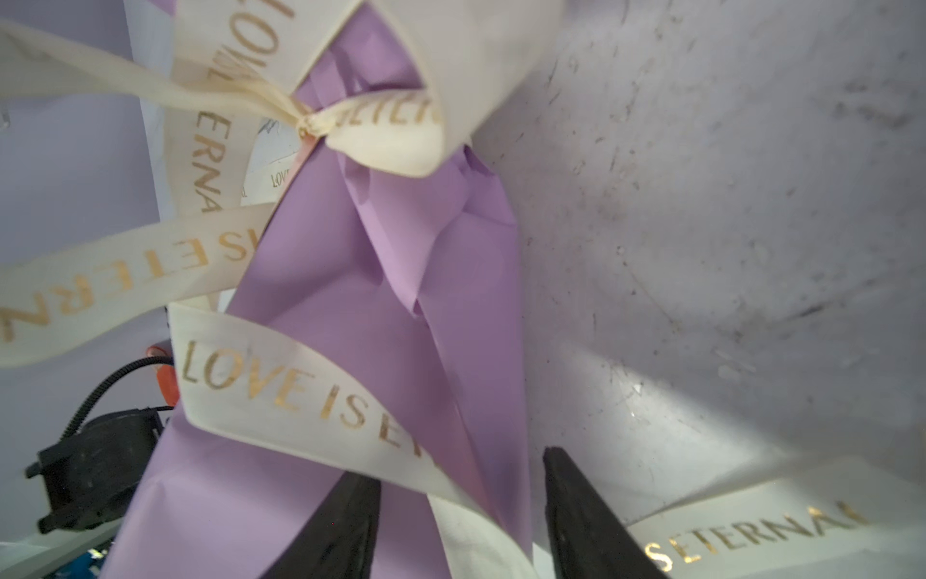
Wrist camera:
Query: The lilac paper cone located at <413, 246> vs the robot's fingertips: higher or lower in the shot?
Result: higher
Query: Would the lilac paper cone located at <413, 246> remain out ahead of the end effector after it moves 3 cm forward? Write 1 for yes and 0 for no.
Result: 0
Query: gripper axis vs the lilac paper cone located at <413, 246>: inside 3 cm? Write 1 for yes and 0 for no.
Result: 0
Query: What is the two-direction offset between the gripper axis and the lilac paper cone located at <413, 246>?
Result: 1.0 cm to the left and 5.7 cm up
